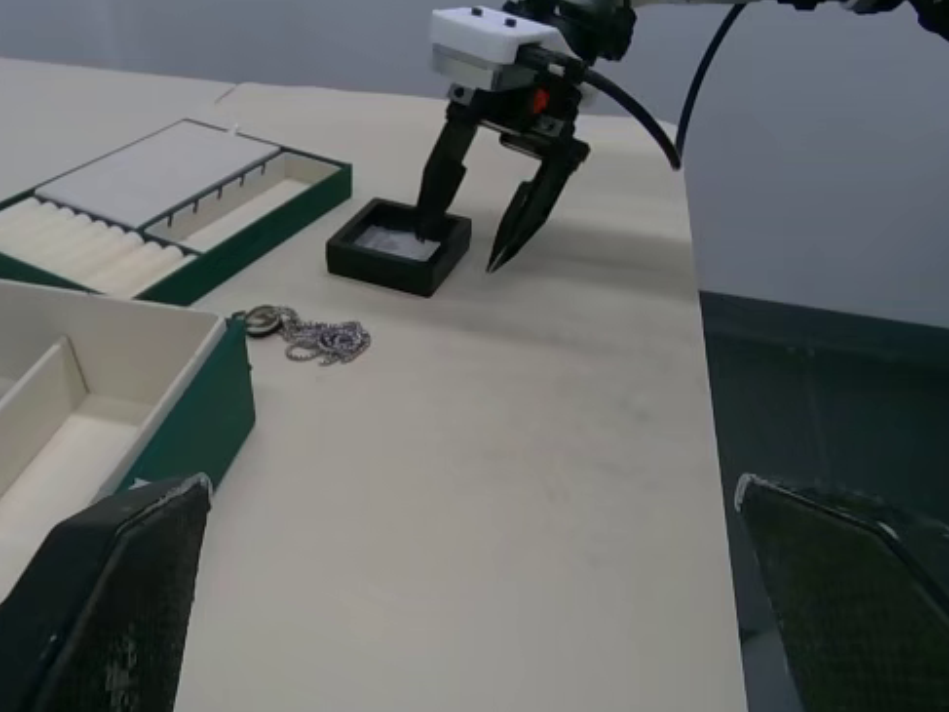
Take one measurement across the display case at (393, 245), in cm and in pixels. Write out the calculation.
Physical size ≈ 7.4 cm
Opposite edges: (338, 233), (460, 261)
Size in the image = √((460 − 338)² + (261 − 233)²) = 125 px
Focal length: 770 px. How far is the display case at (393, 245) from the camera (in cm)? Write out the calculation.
Depth = focal length × physical size ÷ size in the image = 770 × 7.4 ÷ 125 = 45.6 cm
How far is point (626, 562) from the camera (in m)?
0.302
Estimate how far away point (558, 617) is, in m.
0.284
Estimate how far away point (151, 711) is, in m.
0.079
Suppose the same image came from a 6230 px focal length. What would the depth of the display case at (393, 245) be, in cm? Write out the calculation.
Depth = focal length × physical size ÷ size in the image = 6230 × 7.4 ÷ 125 = 368.8 cm
